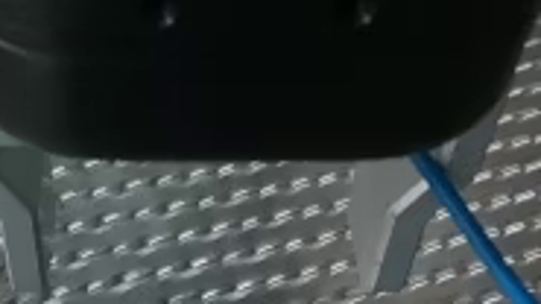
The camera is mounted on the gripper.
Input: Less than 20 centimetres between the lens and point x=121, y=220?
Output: No.
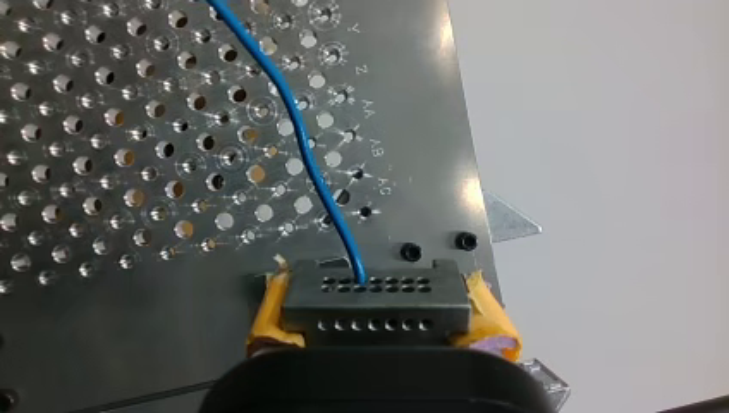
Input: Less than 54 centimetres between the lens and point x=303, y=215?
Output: Yes.
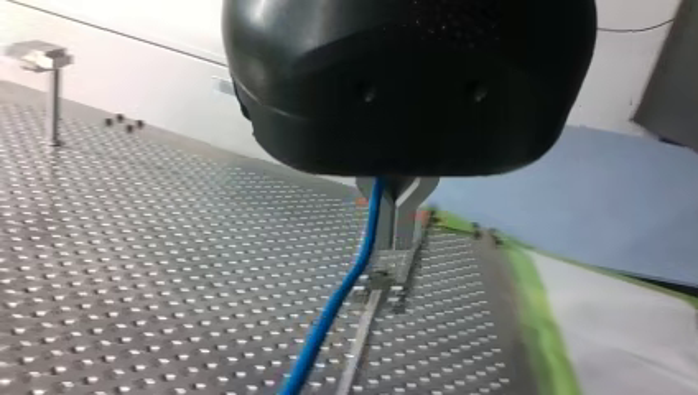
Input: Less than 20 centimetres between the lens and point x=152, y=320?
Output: No.
